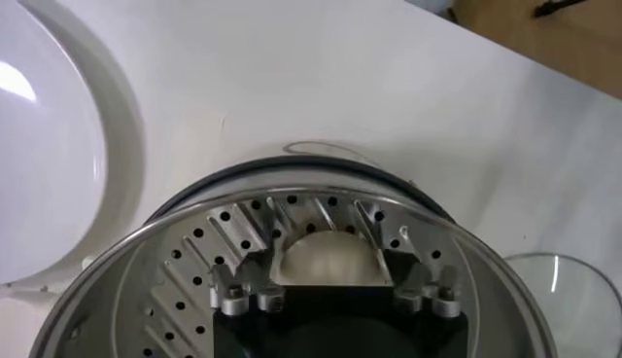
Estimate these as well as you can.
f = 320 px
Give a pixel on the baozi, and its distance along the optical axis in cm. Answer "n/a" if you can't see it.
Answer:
(326, 259), 22 cm
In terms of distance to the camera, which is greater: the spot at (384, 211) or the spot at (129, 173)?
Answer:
spot at (129, 173)
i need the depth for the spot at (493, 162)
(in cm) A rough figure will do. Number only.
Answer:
37
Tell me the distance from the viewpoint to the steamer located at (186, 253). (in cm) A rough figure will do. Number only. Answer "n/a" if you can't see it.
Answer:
22
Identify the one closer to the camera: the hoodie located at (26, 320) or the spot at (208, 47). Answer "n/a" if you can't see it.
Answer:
n/a
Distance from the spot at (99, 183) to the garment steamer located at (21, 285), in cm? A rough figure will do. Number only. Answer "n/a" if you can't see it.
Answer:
n/a
